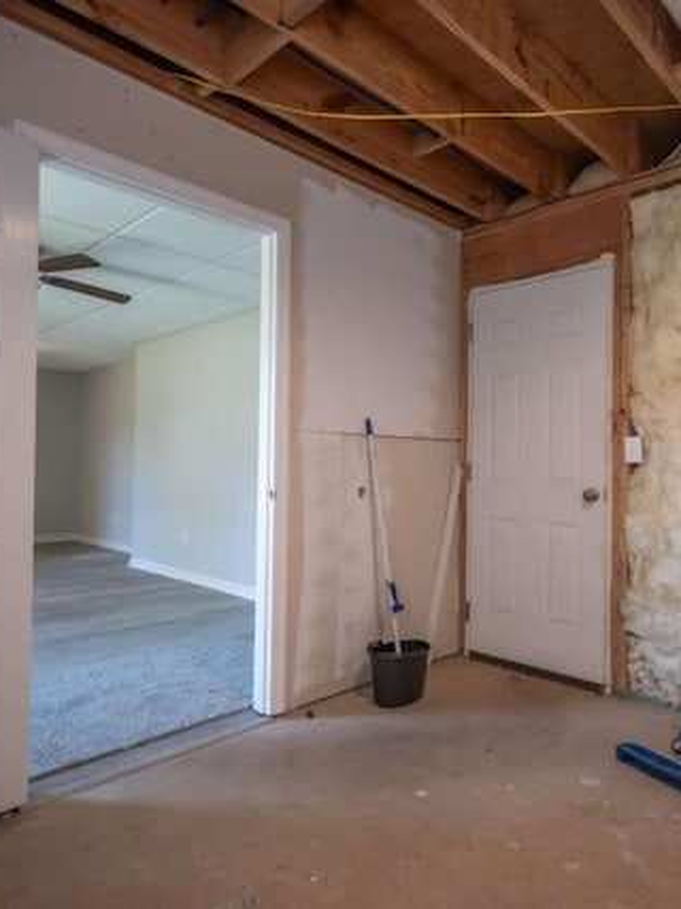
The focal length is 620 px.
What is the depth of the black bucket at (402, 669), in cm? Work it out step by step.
Endpoints: (400, 640), (399, 707)
Real size ≈ 29.6 cm
Apparent size = √((400 − 399)² + (707 − 640)²) = 67 px
Depth = focal length × real size / apparent size = 620 × 29.6 / 67 = 273.9 cm
